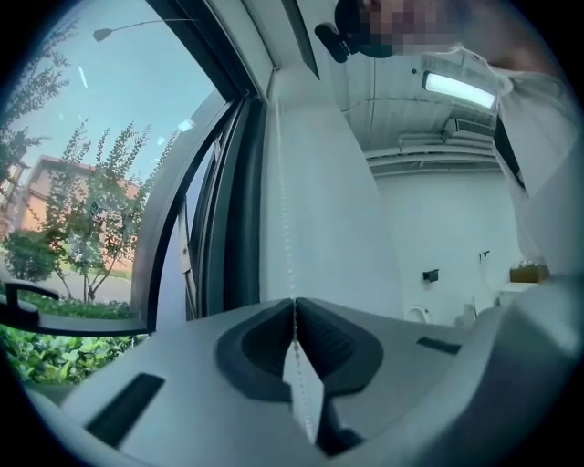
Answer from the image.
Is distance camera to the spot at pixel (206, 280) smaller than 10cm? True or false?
false
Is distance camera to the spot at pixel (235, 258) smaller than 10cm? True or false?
false
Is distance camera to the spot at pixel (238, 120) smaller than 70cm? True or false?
true
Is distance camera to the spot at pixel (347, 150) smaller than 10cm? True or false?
false
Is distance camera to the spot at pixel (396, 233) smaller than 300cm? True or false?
true
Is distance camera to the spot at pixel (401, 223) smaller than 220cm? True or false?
true
